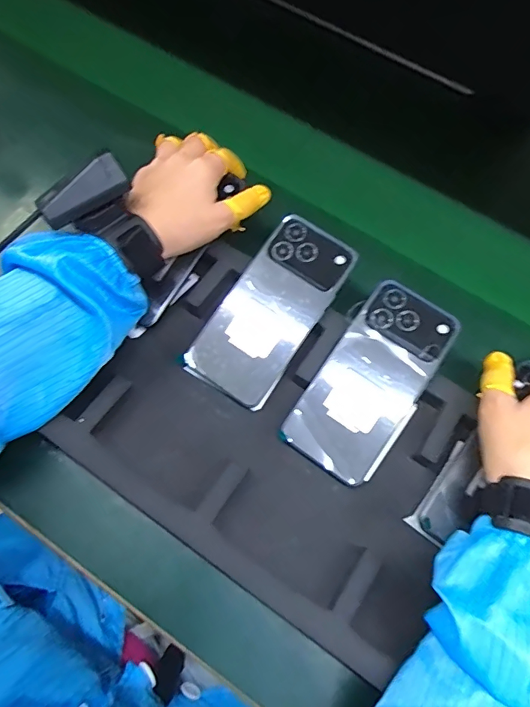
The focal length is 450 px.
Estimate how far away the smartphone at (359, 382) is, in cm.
36.0
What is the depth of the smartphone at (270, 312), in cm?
38.3
